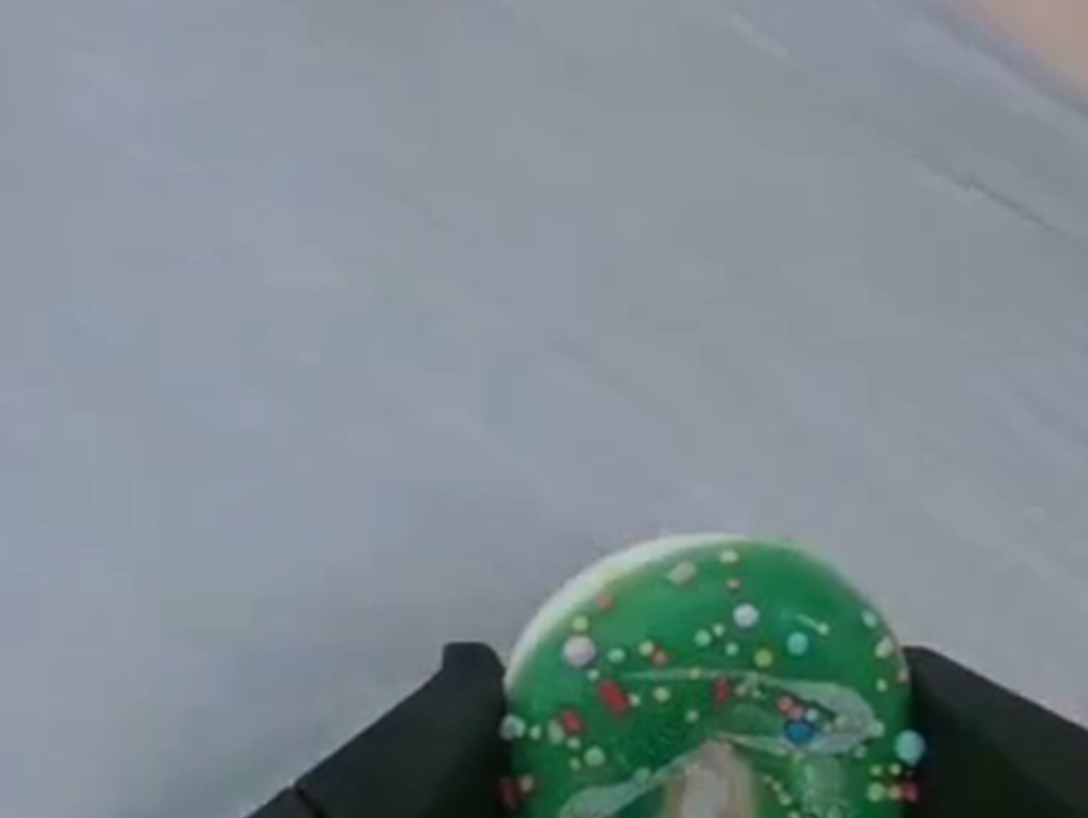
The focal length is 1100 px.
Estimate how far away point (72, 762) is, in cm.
23.6
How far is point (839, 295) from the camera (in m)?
0.20
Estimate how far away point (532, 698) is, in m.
0.09
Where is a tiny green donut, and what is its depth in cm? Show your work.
Location: (707, 782)
Edges: (508, 809), (903, 809)
Apparent size = 903 − 508 = 395 px
Actual size ≈ 3.4 cm
Depth = focal length × actual size ÷ apparent size = 1100 × 3.4 ÷ 395 = 9.5 cm
